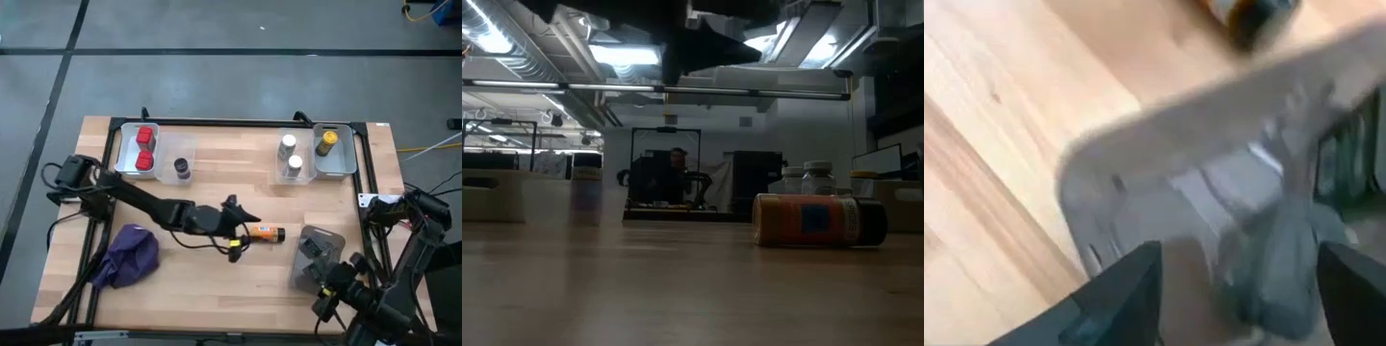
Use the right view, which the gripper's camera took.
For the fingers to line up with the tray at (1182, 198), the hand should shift 27 millimetres to the left.
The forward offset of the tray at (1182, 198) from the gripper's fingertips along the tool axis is 156 millimetres.
